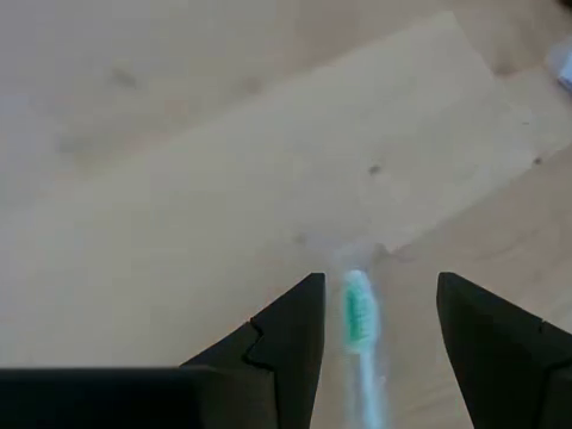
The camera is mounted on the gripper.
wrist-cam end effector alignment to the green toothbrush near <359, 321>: Left 0.4cm, down 3.8cm.
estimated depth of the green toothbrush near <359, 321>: 15.7cm.
